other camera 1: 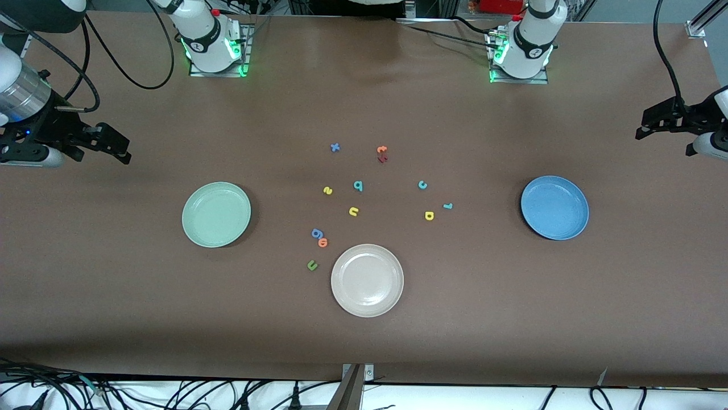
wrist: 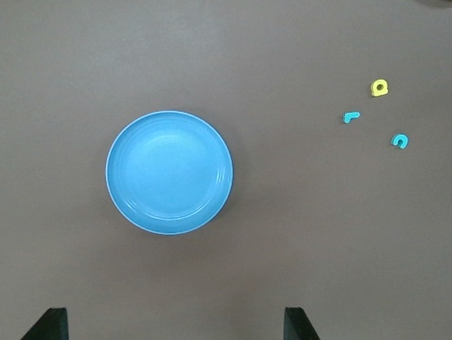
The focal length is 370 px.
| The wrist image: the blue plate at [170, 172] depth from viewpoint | 23.3 inches |
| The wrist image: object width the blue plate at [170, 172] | 7.8 inches |
